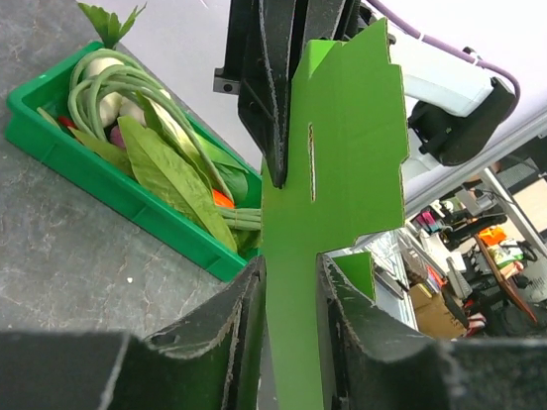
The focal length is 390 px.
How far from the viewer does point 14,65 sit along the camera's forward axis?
0.541 m

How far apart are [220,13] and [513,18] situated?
566 mm

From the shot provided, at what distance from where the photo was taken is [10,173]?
1.452 feet

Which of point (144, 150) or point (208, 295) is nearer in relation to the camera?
point (144, 150)

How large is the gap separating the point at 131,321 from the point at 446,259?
1566 millimetres

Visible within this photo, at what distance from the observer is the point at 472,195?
1109 millimetres

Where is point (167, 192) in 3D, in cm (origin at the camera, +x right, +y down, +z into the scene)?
(-13.3, -1.6, 49.9)

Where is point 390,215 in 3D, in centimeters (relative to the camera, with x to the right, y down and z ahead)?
(3.4, 0.3, 11.2)

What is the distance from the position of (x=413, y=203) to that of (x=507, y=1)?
46.9 cm

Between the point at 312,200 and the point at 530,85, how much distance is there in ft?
2.749

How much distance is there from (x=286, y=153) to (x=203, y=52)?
676 mm

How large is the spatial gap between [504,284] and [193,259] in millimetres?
3729

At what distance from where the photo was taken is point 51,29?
645mm

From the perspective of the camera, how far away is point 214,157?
63.0 centimetres

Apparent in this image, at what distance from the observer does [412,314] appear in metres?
1.096

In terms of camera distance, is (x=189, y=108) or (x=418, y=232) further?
(x=418, y=232)

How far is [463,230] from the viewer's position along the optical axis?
67.07 inches

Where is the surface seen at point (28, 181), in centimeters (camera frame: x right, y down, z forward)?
(-27.8, -2.6, 45.3)

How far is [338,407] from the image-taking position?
79mm

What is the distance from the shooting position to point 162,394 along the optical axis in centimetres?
4.5

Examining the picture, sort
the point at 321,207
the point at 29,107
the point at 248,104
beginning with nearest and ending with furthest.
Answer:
1. the point at 321,207
2. the point at 248,104
3. the point at 29,107

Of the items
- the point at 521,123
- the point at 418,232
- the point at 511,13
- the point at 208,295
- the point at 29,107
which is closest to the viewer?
the point at 29,107

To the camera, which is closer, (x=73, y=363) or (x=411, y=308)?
(x=73, y=363)
